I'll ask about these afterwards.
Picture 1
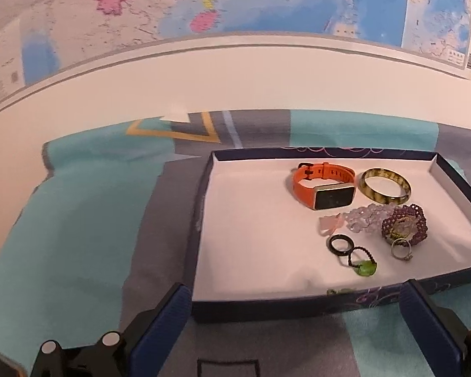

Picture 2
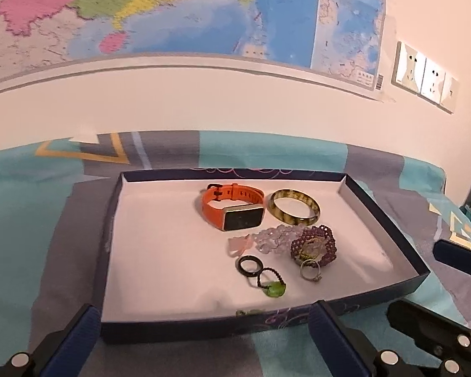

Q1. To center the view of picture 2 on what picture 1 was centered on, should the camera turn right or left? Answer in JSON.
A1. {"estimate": "left"}

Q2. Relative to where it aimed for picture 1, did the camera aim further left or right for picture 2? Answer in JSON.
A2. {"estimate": "right"}

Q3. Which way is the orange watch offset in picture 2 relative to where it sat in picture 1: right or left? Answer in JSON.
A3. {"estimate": "left"}

